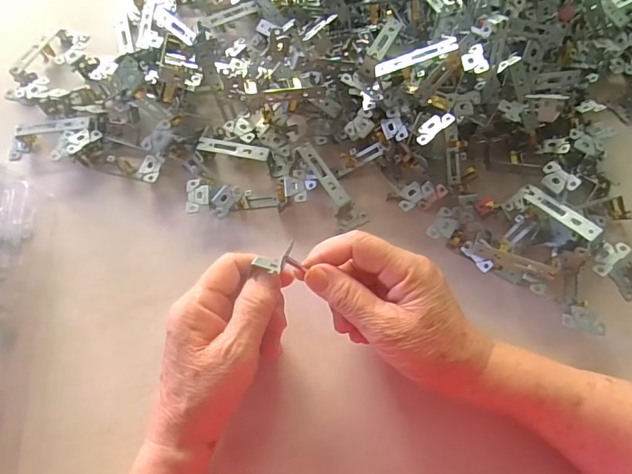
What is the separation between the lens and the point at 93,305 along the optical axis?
1.317 feet

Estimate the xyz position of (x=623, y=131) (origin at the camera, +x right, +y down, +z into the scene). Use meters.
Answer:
(0.311, -0.106, 0.422)

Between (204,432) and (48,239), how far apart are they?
257 mm

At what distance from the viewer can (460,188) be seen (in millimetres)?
391

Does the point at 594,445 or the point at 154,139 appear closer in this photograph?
the point at 594,445

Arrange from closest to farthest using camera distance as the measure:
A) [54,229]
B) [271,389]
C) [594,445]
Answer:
[594,445], [271,389], [54,229]

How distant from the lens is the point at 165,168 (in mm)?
448

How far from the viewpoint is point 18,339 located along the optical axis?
0.397 meters

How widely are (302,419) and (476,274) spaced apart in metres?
0.187

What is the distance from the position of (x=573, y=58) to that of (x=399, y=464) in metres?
0.409

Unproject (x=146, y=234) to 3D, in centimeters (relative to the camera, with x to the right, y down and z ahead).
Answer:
(-15.2, -0.2, 42.6)

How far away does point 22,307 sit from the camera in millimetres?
408

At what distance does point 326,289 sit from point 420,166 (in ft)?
0.572

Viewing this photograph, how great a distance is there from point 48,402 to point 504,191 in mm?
425

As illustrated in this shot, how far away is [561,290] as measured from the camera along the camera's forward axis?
1.207ft

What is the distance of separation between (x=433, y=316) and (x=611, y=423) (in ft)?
0.422

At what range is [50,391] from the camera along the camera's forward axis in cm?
38.0

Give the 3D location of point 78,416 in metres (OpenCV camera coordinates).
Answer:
(-0.183, 0.139, 0.369)

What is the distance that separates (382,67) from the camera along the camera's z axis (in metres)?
0.362

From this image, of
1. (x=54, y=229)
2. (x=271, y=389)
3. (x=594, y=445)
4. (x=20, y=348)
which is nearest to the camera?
(x=594, y=445)

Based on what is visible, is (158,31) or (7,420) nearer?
(7,420)

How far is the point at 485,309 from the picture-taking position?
1.216 feet

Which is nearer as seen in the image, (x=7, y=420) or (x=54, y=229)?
(x=7, y=420)
